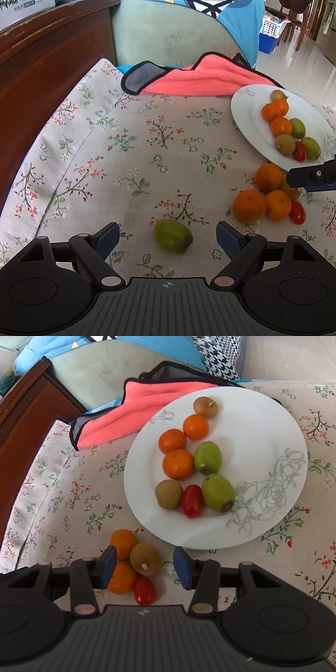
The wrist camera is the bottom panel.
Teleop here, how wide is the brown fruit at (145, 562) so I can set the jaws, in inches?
Around 1.2in across.

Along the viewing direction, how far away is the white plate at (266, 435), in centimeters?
Approximately 16.9cm.

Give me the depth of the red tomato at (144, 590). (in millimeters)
The camera is 164mm from the red tomato at (144, 590).

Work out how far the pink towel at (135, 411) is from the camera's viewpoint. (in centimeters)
27.7cm.

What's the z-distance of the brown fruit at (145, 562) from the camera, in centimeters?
The camera is 16.8cm from the brown fruit at (145, 562).

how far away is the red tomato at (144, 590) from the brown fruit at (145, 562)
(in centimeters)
approx 2.6cm

